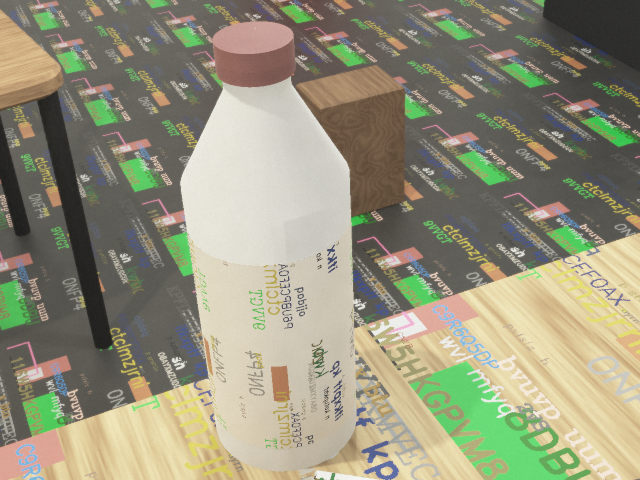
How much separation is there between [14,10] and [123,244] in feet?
4.136

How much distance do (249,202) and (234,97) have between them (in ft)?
0.129

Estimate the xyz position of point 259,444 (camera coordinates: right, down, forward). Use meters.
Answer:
(-0.027, 0.092, 0.430)

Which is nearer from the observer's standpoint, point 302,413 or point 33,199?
point 302,413

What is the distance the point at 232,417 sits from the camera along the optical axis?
1.407 ft

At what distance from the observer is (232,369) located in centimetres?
40.9

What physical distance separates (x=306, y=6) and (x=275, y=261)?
2.317m

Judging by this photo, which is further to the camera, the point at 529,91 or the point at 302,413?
the point at 529,91

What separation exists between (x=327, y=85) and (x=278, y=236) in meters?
1.318

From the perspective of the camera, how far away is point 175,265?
5.404 feet

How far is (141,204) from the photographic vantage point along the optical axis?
1812mm

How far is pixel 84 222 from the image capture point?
4.434ft

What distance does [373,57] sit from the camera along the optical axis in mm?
2309

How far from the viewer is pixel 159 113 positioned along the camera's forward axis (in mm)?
2116

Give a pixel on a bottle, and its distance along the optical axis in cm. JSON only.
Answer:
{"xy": [272, 260], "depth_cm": 36.9}

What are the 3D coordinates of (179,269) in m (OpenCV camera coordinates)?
(-0.241, 0.051, 1.637)

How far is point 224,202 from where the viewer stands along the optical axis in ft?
1.185
